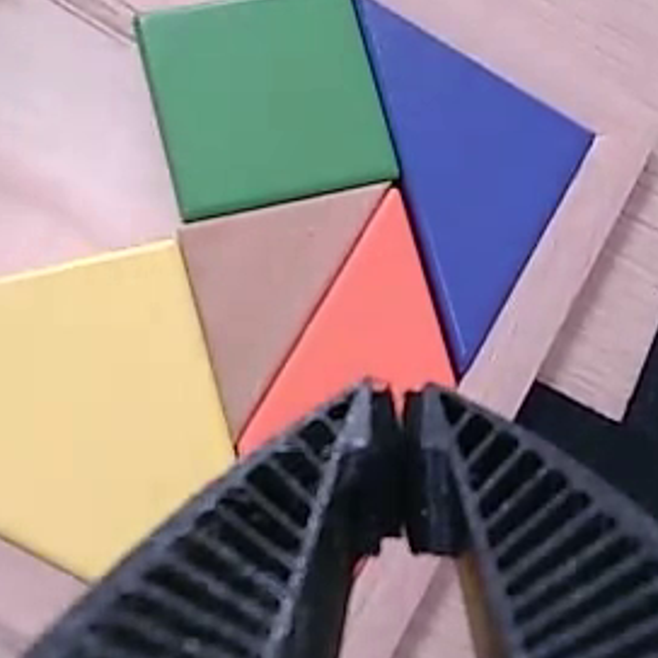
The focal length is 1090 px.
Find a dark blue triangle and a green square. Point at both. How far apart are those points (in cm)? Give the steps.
Dark blue triangle: at (477, 168), depth ≈ 18.5 cm
Green square: at (262, 100), depth ≈ 17.9 cm
Difference in the image plane ≈ 3.6 cm
Depth difference = 18.5 − 17.9 = 0.6 cm
Straight-line distance = √(difference in the image plane² + depth difference²) = √(3.6² + 0.6²) = 3.6 cm
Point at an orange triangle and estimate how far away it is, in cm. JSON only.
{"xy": [359, 322], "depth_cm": 17.3}
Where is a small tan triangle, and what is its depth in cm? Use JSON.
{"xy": [269, 289], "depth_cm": 17.1}
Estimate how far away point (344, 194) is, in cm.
17.8
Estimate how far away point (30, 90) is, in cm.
17.7
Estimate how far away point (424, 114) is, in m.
0.185
